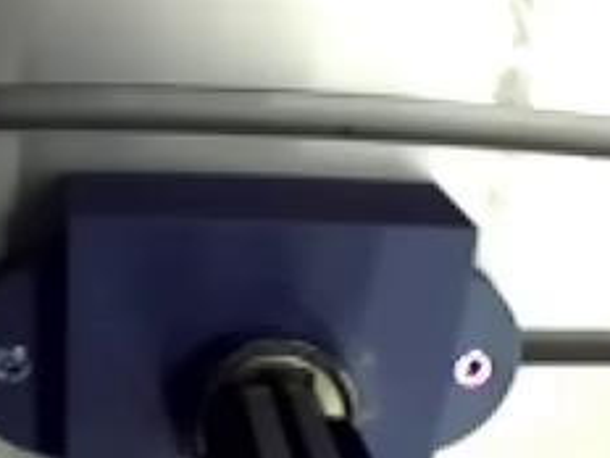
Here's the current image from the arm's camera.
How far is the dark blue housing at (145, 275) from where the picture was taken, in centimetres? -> 17.5 cm
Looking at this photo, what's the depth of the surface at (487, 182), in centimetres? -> 20.9 cm
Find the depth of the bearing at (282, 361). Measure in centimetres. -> 18.0 cm
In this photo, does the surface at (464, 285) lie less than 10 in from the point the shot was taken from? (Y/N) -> Y
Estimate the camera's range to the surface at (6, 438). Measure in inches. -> 7.7 in
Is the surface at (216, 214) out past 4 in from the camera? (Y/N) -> Y
